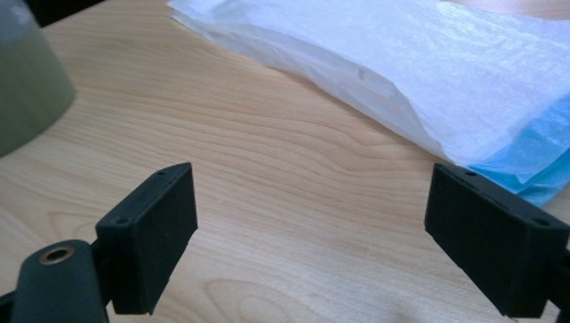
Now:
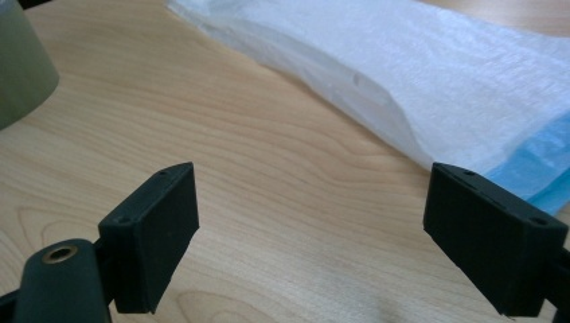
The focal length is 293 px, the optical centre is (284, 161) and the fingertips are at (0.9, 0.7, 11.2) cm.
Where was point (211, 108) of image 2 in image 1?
[223, 110]
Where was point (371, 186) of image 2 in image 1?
[383, 174]
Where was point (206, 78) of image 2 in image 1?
[215, 83]
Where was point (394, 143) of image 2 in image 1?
[402, 132]
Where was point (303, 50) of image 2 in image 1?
[307, 50]
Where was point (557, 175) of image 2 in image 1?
[562, 152]
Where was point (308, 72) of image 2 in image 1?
[314, 70]
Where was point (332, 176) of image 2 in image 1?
[344, 167]
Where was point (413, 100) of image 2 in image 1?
[417, 90]
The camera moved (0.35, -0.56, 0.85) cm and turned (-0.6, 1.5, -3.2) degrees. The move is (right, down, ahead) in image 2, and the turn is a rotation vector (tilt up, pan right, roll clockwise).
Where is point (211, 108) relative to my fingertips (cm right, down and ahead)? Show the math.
Match in image 1: (223, 110)
Lens distortion: small
Corrected for the turn = (223, 110) rotated by (0.6, -1.5, 3.2) degrees = (218, 103)
Disparity in x = 218 - 211 = 7 px, too small to triangulate
Depth by eye ≈ 23.9 cm
Right of the camera = (x - centre x) * depth / focal length = (211 - 284) * 23.9 / 293 = -6.0 cm
Down from the camera = (y - centre y) * depth / focal length = (108 - 161) * 23.9 / 293 = -4.3 cm
Offset = (right, down, depth) - fingertips = (-6.0, -4.3, 23.9) - (0.9, 0.7, 11.2) = (-6.9, -5.0, 12.7) cm
Between the fingers? no
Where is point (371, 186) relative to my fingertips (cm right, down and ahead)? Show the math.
Match in image 1: (383, 174)
Lens distortion: small
Corrected for the turn = (383, 174) rotated by (0.6, -1.5, 3.2) degrees = (374, 176)
Disparity in y = 176 - 186 = -10 px
Pixels from centre = 176 - 161 = 15 px
Depth = (focal length * move down - pixels from centre * move ahead) / disparity = (293 * (-0.56) - 15 * 0.85) / (-10) = (-164.08 - 12.75) / (-10) = -176.83 / (-10) = 17.7 cm
Right of the camera = (x - centre x) * depth / focal length = (371 - 284) * 17.7 / 293 = 5.3 cm
Down from the camera = (y - centre y) * depth / focal length = (186 - 161) * 17.7 / 293 = 1.5 cm
Offset = (right, down, depth) - fingertips = (5.3, 1.5, 17.7) - (0.9, 0.7, 11.2) = (4.4, 0.8, 6.5) cm
Between the fingers? no
